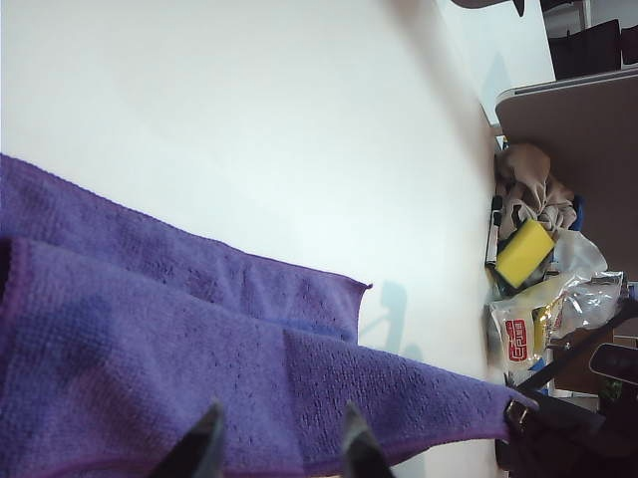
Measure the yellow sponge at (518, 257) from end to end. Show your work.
Actual span ~ 10.4 cm
Endpoints: (502, 276), (543, 230)
Span in pixels = sqrt((543 - 502)**2 + (276 - 230)**2) = 62 px
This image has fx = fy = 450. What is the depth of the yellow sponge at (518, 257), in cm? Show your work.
Depth = focal length * actual span / span in pixels = 450 * 10.4 / 62 = 75.5 cm
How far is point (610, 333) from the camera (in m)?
0.816
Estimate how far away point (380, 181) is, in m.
0.425
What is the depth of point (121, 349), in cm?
17.0
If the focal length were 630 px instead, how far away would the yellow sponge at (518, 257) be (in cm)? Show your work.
Depth = focal length * actual span / span in pixels = 630 * 10.4 / 62 = 105.7 cm
